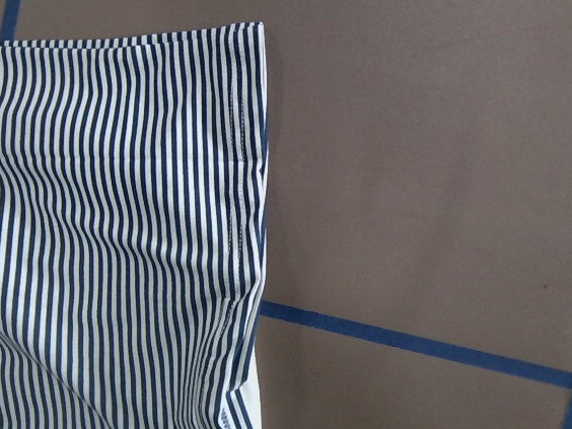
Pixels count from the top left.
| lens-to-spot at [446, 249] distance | 28 cm |
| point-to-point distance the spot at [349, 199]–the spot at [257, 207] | 6 cm |
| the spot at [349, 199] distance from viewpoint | 29 cm |
